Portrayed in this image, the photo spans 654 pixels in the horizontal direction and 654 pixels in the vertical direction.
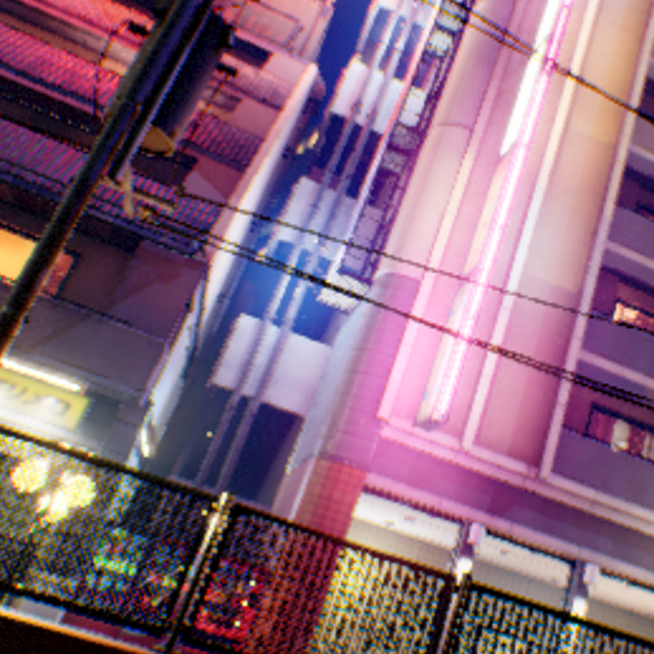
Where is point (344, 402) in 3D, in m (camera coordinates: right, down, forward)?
(0.50, 1.64, 18.26)

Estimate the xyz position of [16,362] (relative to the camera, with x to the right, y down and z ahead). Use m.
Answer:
(-5.73, 0.61, 16.79)

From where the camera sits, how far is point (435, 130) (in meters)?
20.7

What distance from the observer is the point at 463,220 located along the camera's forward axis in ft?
64.4

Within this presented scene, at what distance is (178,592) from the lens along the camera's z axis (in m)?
7.22

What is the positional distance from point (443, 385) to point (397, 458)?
2227 mm

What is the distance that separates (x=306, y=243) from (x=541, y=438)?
9366 millimetres

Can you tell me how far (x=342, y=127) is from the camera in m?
27.3

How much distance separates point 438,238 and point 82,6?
12.3 meters

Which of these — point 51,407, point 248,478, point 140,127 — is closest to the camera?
point 140,127

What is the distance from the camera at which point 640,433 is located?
20704 millimetres

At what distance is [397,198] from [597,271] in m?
5.70

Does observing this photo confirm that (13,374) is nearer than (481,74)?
Yes

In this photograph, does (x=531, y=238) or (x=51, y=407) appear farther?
(x=531, y=238)

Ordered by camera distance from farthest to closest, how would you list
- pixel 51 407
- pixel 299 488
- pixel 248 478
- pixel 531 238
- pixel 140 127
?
pixel 248 478
pixel 531 238
pixel 299 488
pixel 51 407
pixel 140 127

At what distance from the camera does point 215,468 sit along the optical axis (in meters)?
28.9

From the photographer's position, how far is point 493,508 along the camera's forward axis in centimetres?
1797

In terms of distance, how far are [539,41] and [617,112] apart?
3.08m

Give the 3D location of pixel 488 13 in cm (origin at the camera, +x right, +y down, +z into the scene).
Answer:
(451, -874, 2159)

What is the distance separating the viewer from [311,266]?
23.5 meters

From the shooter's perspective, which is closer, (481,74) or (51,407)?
(51,407)

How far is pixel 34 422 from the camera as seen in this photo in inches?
662

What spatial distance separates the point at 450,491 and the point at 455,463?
24.1 inches
